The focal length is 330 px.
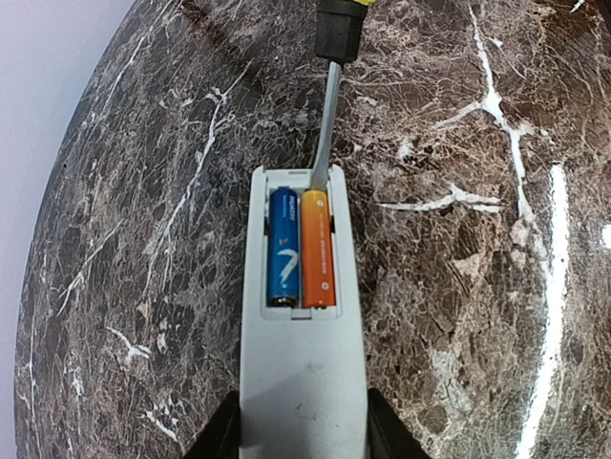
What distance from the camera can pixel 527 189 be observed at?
152 mm

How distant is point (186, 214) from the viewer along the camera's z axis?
0.253m

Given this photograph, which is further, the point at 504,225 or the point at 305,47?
the point at 305,47

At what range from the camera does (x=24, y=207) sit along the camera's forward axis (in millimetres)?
416

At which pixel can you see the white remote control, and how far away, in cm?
(302, 383), 8.1 cm

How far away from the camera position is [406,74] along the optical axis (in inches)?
7.94

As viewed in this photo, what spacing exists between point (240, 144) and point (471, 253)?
0.182 m

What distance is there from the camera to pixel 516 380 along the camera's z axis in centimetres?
13.1

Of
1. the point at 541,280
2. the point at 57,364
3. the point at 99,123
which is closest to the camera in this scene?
the point at 541,280

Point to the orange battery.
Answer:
(317, 251)

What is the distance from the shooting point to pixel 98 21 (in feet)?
1.560

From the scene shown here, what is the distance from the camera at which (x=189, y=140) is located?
0.277 metres

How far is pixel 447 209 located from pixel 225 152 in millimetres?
171

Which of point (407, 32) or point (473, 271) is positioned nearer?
point (473, 271)

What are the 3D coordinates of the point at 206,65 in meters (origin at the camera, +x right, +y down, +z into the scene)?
(-0.094, -0.170, 0.301)

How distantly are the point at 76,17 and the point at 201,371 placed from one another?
2.151ft

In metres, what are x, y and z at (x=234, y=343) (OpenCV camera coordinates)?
(-0.042, 0.075, 0.206)

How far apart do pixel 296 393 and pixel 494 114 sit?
190mm

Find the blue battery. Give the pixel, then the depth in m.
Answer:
(283, 247), 0.105 m

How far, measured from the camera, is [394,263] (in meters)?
0.176
